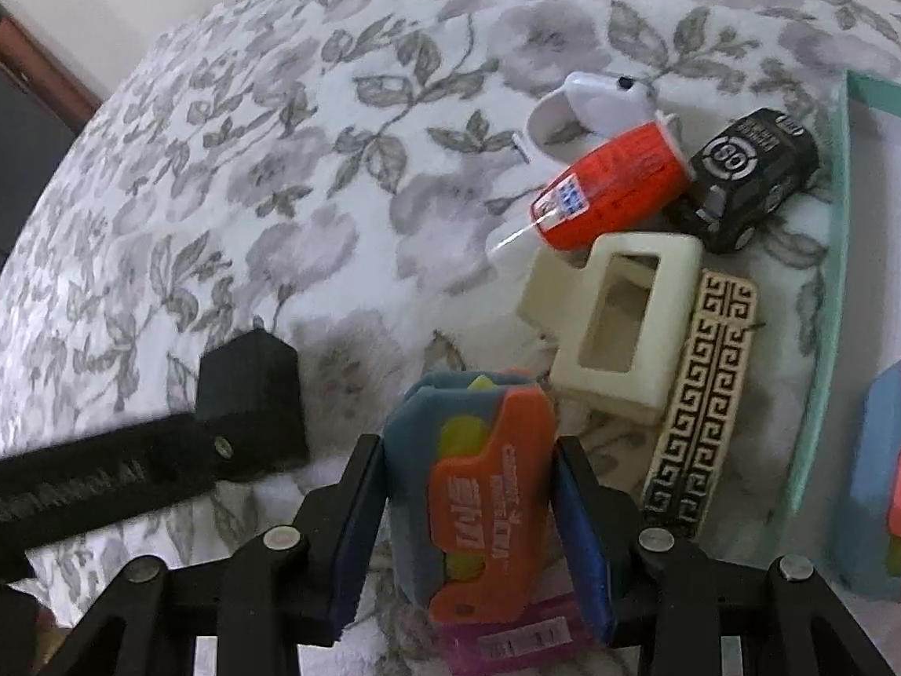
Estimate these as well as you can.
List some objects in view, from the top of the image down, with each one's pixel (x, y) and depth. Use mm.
1. black toy car: [743, 174]; 130 mm
2. red plastic bottle: [629, 178]; 134 mm
3. beige plastic part: [618, 322]; 137 mm

